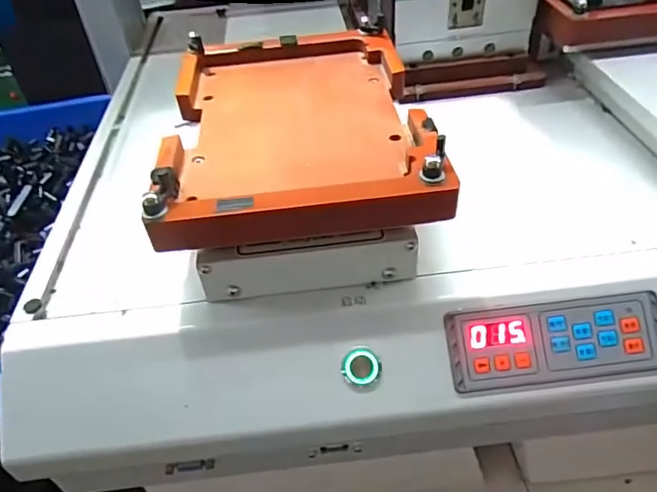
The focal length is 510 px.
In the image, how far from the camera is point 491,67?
1.482 ft

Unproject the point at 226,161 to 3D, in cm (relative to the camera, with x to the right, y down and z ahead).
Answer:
(-6.1, -5.0, 30.3)

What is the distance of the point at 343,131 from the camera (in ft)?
1.059

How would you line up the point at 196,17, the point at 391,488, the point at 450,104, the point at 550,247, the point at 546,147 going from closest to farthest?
1. the point at 550,247
2. the point at 546,147
3. the point at 450,104
4. the point at 391,488
5. the point at 196,17

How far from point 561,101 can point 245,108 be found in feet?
0.883

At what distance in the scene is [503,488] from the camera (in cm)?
55.0

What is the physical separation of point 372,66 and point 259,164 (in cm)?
14.3

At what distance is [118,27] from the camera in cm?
53.8

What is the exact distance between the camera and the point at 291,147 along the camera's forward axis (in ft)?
1.027

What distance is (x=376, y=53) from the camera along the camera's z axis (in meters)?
0.382

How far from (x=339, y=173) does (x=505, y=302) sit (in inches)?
4.57

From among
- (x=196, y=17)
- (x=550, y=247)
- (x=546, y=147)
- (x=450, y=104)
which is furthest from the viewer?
(x=196, y=17)

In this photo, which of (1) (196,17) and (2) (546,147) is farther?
(1) (196,17)

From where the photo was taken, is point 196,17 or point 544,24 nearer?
point 544,24

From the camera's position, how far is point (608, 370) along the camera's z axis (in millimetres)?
279

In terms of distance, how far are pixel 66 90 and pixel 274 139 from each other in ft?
2.303

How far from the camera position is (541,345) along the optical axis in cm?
27.9

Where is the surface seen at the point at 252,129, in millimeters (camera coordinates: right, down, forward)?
(-49, -75, 327)

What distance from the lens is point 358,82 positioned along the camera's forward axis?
363mm

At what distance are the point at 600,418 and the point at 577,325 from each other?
0.090 metres

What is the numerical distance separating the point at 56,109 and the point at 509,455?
2.247 ft

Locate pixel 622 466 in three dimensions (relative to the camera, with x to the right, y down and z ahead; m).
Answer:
(0.308, 0.231, 0.540)

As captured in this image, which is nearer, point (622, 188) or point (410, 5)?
point (622, 188)
